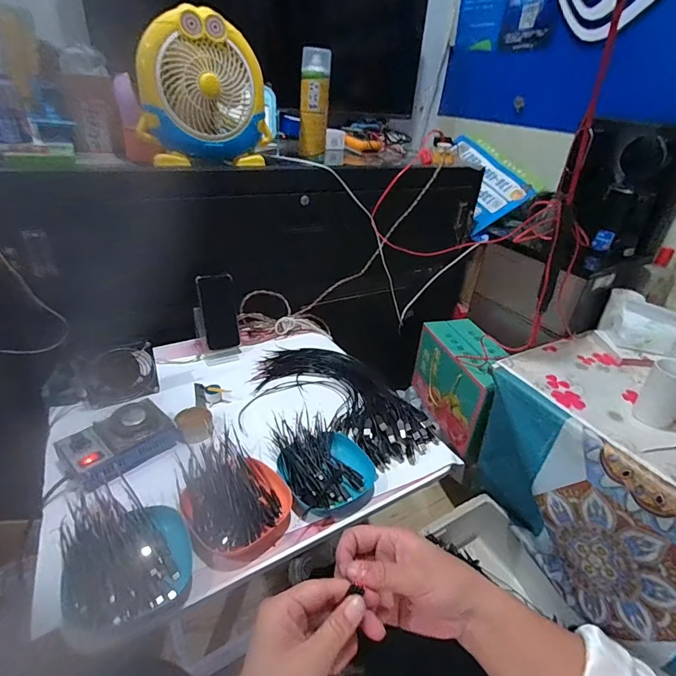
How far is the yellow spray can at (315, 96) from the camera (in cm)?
95.3
